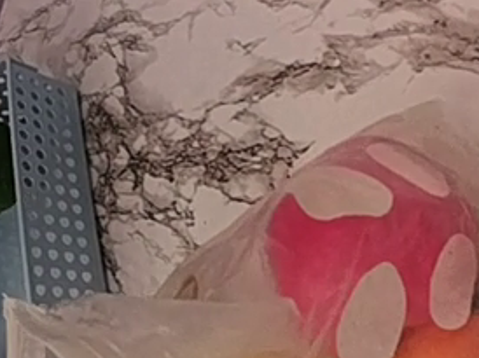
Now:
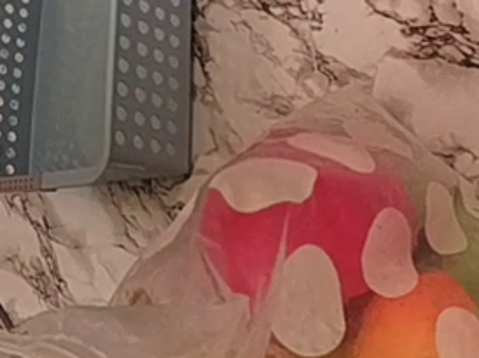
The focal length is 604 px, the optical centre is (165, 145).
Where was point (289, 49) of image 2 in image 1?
[173, 247]
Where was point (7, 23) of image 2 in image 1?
out of view
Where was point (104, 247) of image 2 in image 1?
out of view
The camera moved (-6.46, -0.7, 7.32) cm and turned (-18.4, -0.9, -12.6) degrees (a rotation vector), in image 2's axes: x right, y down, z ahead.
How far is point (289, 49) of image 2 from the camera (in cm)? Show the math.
In image 1: (173, 247)
Lens distortion: small
With the camera's turn undone = (173, 247) rotated by (18.4, 0.9, 12.6) degrees = (181, 53)
Shift in x = 181 - 289 = -108 px
Pixels from centre = 181 - 165 = 16 px
Depth = (focal length * move right - pixels from centre * move ahead) / shift = (604 * (-6.46) - 16 * 7.32) / (-108) = (-3901.84 - 117.12) / (-108) = -4018.96 / (-108) = 37.2 cm
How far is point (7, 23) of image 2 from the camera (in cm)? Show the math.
In image 1: out of view, so can't triangulate
Depth by eye ≈ 53.6 cm
